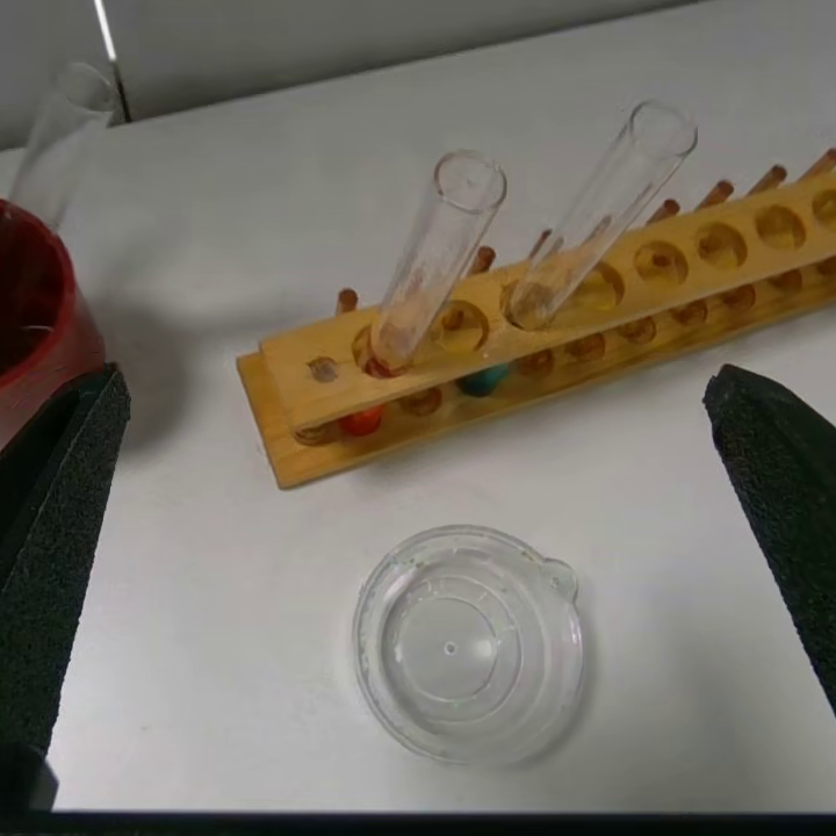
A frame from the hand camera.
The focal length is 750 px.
A grasp on the tube at 655,143 requires a jaw opening of about 1.7cm.
The segment joining the tube at 655,143 and the wooden rack at 748,262 has a length of 14.0cm.
Ranking the tube at 655,143 and the wooden rack by depth, the farther comes out as the wooden rack.
